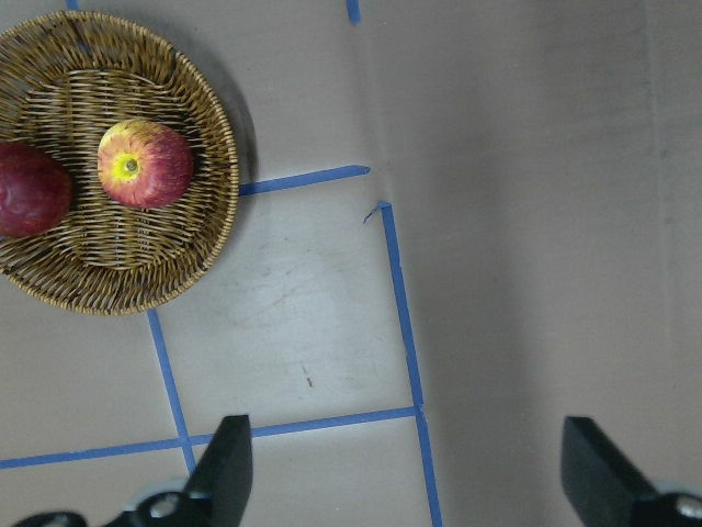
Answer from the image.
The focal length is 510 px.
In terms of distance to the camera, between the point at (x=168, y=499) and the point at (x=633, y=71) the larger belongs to the point at (x=633, y=71).
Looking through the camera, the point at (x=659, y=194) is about 44.8 cm away.
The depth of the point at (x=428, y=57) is 43.0 cm.
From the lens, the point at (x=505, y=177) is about 44.9 cm away.
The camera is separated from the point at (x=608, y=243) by 45.9 cm.
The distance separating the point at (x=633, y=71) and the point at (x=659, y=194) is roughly 10.8 cm.
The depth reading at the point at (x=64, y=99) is 44.1 cm.
